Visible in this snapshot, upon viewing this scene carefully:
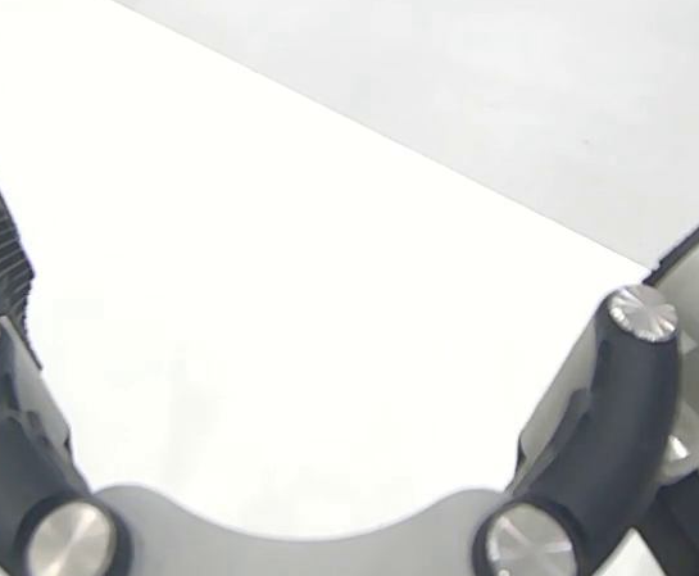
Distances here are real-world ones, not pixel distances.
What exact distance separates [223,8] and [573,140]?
101.6 cm

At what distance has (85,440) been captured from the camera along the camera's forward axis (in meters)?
0.368

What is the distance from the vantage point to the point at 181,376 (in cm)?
36.6

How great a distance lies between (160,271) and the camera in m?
0.406

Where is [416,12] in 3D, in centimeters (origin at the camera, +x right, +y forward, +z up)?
(15.6, 133.7, 63.8)

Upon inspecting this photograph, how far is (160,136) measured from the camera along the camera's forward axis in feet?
1.535

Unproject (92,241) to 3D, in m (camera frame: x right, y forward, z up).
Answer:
(-0.184, 0.438, 0.032)

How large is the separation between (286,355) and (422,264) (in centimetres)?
8.8

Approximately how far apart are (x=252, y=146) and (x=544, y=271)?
222 millimetres

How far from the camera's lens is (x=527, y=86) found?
1151mm

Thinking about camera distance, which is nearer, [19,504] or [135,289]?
[19,504]

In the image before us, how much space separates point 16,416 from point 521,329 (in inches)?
10.42

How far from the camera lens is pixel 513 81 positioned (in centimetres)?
116.6

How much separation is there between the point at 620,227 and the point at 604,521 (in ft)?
3.255

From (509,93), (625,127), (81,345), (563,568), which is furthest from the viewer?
(509,93)

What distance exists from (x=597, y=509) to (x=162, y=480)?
0.309m

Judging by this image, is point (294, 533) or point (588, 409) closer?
point (588, 409)

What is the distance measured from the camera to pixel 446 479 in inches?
11.66

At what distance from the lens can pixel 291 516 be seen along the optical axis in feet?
1.025

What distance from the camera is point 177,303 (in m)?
0.390

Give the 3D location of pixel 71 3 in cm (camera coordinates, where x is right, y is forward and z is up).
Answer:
(-31.4, 62.0, 31.0)

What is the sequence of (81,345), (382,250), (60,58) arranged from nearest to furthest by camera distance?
(382,250), (81,345), (60,58)

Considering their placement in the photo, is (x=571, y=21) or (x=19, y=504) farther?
(x=571, y=21)
